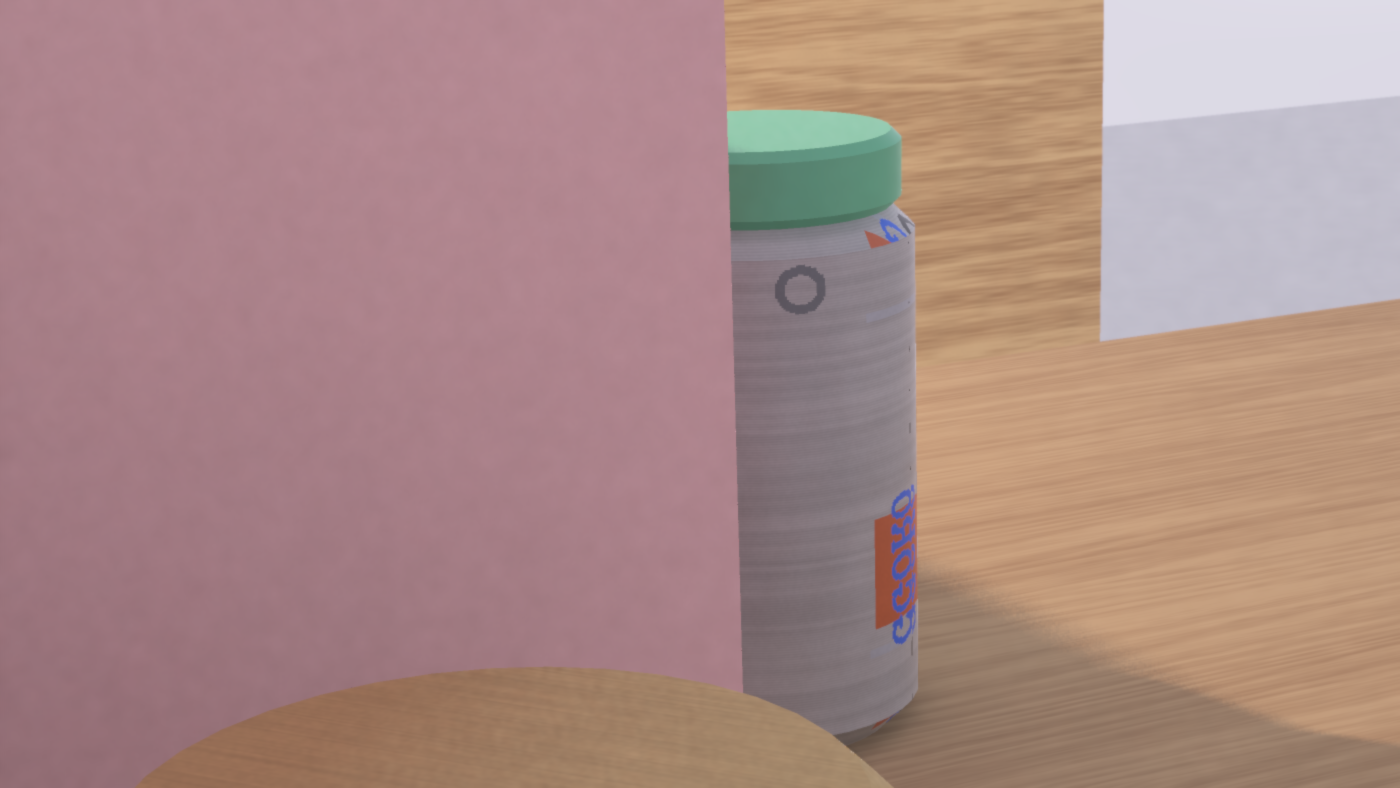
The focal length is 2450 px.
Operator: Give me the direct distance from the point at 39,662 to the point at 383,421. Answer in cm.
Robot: 5.0
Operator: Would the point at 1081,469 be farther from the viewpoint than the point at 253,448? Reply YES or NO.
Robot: YES
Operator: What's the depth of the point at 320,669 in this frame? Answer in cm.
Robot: 30.3
